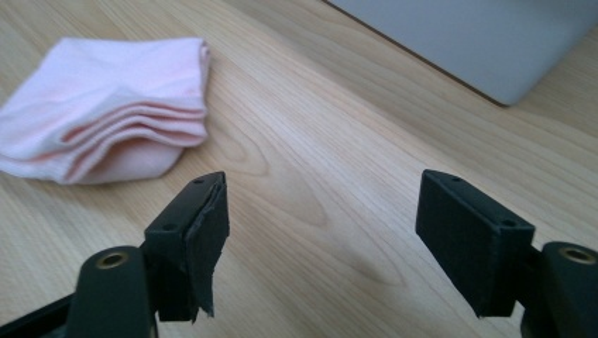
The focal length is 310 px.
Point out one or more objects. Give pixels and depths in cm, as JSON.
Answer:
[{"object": "cloth", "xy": [106, 109], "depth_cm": 13.0}, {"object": "tray", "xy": [480, 42], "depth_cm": 15.4}]

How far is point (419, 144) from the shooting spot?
0.15 metres

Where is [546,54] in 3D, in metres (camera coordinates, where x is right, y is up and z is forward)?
(0.111, 0.051, 0.136)

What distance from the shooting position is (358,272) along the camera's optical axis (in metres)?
0.12

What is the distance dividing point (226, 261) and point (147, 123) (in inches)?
2.67

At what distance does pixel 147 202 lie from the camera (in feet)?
0.45

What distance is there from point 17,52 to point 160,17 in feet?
0.28

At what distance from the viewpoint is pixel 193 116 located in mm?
142

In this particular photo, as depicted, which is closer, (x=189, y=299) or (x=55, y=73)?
(x=189, y=299)

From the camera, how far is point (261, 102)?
16.8 centimetres

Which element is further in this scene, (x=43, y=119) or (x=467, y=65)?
(x=467, y=65)

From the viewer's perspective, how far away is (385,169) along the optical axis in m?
0.15

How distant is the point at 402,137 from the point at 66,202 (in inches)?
6.40

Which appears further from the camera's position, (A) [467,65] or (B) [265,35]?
(B) [265,35]

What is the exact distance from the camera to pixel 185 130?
138 millimetres

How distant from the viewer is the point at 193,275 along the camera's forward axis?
0.07 m

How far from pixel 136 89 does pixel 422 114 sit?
0.15 m

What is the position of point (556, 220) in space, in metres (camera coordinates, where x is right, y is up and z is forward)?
(0.115, -0.023, 0.135)
